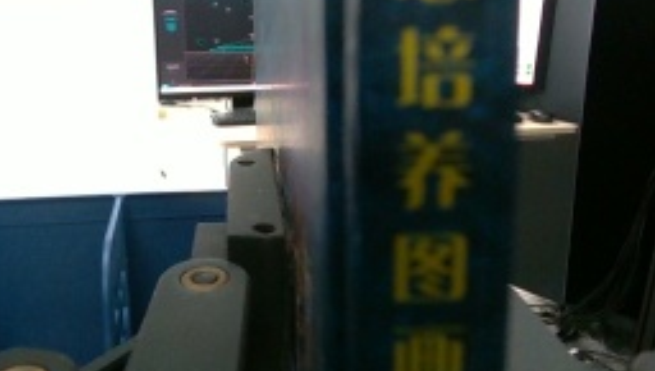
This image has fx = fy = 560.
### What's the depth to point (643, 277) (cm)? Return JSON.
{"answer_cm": 154.8}

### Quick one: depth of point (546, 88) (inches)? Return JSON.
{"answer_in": 70.9}

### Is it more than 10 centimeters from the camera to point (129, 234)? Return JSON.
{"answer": true}

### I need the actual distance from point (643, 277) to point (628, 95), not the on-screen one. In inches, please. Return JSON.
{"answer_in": 18.9}

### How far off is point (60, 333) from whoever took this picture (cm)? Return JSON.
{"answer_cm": 26.4}

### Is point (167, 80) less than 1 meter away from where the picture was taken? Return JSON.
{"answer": false}

